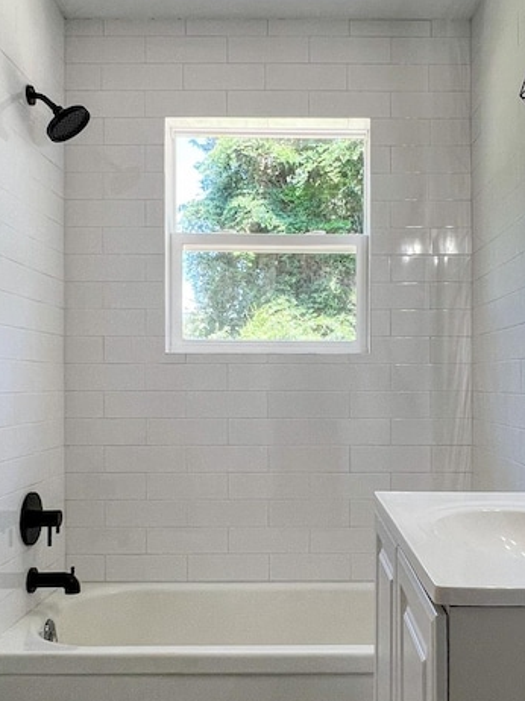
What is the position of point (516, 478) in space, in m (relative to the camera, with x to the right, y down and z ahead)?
(0.85, 0.43, 2.33)

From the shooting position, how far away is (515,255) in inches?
94.1

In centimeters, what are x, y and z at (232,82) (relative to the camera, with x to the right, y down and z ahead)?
(-12, -106, 303)

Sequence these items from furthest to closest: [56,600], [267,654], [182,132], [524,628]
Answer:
1. [182,132]
2. [56,600]
3. [267,654]
4. [524,628]

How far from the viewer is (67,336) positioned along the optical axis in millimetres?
2976

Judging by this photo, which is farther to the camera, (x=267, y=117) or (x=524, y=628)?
(x=267, y=117)

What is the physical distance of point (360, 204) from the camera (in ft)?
10.2

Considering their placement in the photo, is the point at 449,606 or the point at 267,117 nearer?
the point at 449,606

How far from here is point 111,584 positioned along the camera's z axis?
284 centimetres

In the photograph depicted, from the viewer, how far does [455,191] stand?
9.83 ft

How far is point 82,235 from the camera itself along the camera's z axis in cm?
301

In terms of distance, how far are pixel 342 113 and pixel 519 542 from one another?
209cm

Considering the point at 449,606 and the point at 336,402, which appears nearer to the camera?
the point at 449,606

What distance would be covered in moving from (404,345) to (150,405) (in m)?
1.07

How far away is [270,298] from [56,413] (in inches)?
39.5

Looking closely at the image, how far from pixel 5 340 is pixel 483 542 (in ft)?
5.52

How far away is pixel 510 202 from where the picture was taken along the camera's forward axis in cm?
245

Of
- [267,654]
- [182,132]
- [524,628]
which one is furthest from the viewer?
[182,132]

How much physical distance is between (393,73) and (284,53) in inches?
17.6

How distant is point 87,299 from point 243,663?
5.30 feet

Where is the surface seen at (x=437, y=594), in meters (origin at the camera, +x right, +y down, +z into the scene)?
(0.22, 0.31, 0.87)

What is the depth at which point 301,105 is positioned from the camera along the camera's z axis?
3030 mm

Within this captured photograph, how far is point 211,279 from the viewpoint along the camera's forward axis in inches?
121
